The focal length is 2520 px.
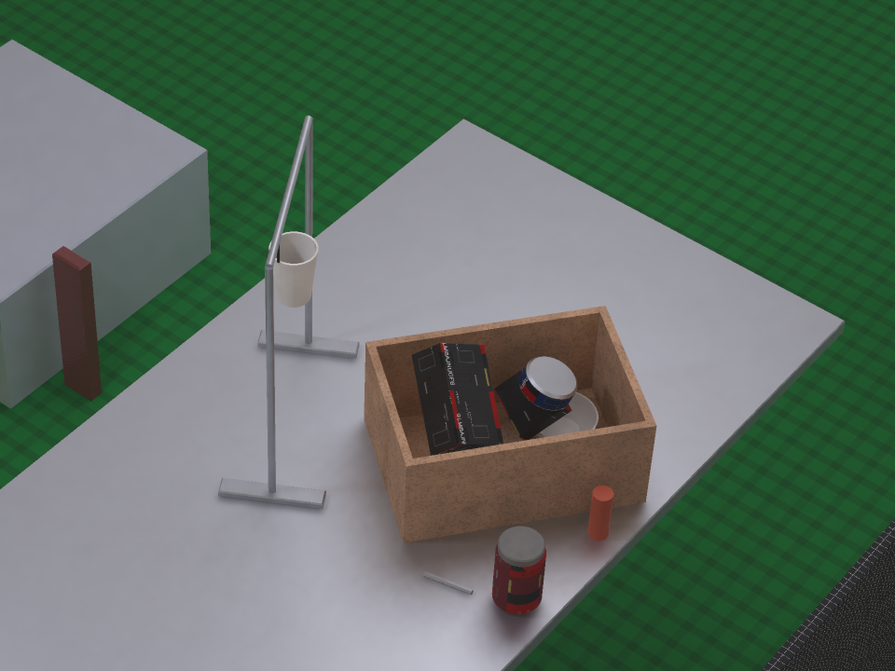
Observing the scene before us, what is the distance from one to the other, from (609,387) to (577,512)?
21.1cm

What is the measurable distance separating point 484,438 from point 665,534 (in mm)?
1280

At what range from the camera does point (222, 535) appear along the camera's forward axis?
374.8cm

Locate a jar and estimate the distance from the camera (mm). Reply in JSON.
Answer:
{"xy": [519, 570], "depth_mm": 3588}

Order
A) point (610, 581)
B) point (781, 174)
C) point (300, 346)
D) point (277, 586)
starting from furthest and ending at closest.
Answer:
1. point (781, 174)
2. point (610, 581)
3. point (300, 346)
4. point (277, 586)

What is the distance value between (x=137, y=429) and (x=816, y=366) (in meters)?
1.84

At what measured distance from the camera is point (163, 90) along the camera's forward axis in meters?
5.80

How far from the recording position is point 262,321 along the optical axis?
4.07 m

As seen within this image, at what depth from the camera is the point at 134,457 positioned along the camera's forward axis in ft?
12.64

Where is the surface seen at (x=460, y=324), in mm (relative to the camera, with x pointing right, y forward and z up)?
(20, 4086, 17)

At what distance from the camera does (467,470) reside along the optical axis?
3.67 m

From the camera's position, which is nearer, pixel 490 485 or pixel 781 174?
pixel 490 485

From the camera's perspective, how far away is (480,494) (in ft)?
12.20

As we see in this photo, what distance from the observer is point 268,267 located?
3473mm

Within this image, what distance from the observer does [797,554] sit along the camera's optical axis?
192.12 inches

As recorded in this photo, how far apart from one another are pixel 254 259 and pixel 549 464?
182.7cm

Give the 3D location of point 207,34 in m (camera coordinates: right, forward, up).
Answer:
(-0.568, 5.957, 0.714)

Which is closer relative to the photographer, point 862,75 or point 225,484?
point 225,484
